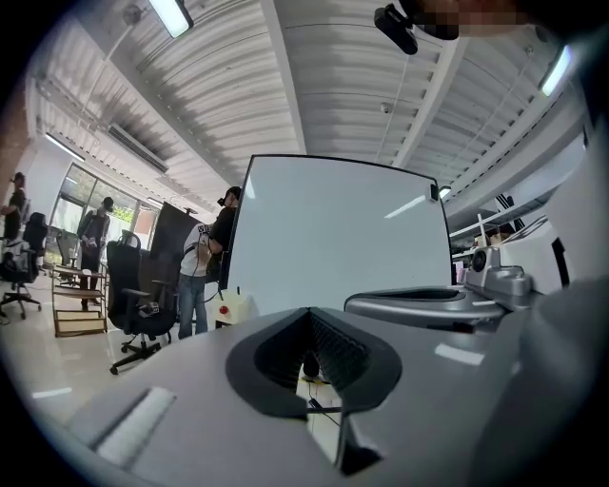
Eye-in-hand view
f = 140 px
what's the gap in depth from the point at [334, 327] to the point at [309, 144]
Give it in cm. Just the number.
177.4
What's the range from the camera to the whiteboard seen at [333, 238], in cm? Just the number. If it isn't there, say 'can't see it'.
60.6
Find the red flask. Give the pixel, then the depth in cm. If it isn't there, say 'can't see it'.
can't see it
